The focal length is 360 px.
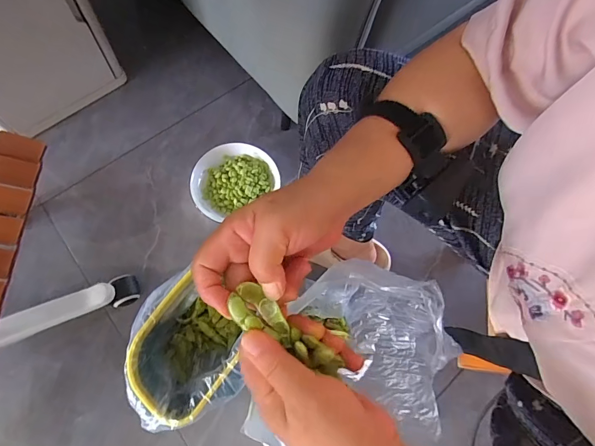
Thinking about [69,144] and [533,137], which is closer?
[533,137]

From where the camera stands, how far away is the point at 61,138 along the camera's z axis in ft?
2.576

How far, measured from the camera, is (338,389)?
0.240 metres

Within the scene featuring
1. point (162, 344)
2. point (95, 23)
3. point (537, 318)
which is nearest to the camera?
point (537, 318)

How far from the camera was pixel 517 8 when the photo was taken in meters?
0.274

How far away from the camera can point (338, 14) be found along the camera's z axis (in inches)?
20.27

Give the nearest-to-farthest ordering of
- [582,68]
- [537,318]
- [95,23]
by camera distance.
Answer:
[582,68], [537,318], [95,23]

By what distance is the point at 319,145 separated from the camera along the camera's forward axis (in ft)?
1.296

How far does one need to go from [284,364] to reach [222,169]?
1.900ft

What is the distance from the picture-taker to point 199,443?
2.018 ft

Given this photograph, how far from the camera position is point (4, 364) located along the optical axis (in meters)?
0.638

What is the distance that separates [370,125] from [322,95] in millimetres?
89

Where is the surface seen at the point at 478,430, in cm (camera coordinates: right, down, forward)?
(29.6, 34.1, 66.8)

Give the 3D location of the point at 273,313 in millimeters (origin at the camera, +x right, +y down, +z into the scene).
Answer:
(-18, 60, 252)

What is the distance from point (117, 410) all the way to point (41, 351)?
0.180 meters

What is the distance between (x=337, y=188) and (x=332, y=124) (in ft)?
0.439

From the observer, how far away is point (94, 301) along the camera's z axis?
0.585 meters

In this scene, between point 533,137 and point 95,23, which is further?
point 95,23

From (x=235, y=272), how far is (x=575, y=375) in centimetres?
24.2

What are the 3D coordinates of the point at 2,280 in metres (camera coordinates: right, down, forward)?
(-0.256, 0.049, 0.295)

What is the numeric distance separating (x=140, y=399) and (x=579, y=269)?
49.9 centimetres

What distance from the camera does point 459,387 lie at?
27.20 inches

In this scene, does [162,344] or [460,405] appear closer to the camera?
[162,344]
